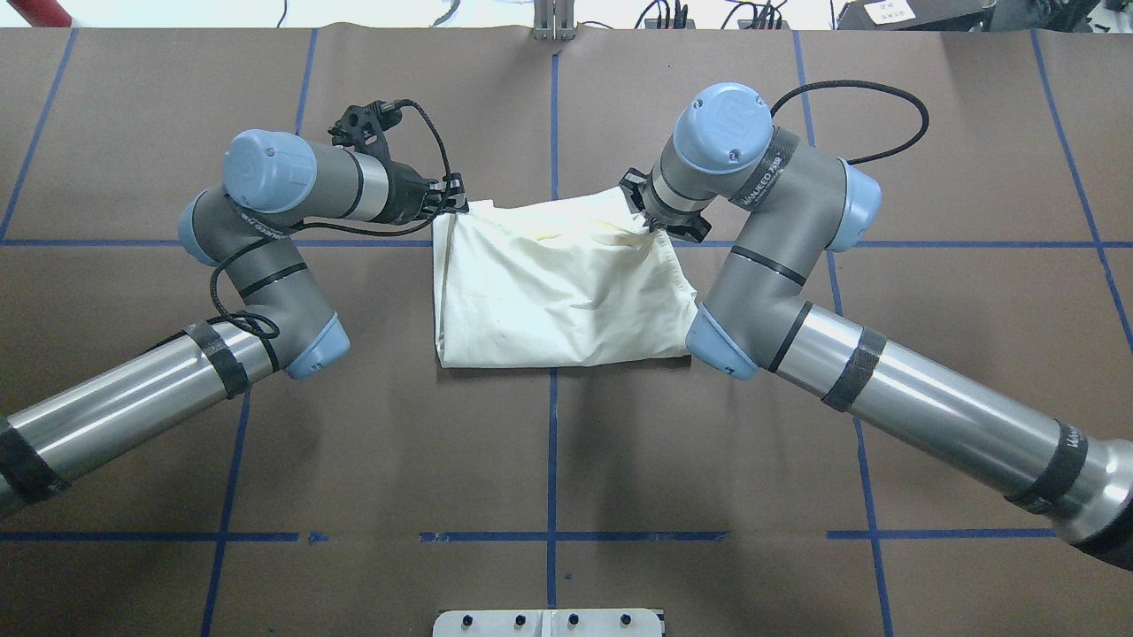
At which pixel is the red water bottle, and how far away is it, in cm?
(38, 13), 112.4 cm
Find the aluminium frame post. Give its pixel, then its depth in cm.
(553, 19), 99.2 cm
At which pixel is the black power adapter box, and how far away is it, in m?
(855, 15), 1.120 m
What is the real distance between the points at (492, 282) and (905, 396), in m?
0.52
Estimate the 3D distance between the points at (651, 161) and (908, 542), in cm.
62.1
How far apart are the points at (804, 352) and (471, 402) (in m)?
0.44
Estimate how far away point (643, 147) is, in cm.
95.9
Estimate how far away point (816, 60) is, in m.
1.02
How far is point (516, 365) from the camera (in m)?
0.82
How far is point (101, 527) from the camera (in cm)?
75.4
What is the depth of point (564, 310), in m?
0.84
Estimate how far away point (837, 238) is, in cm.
56.2
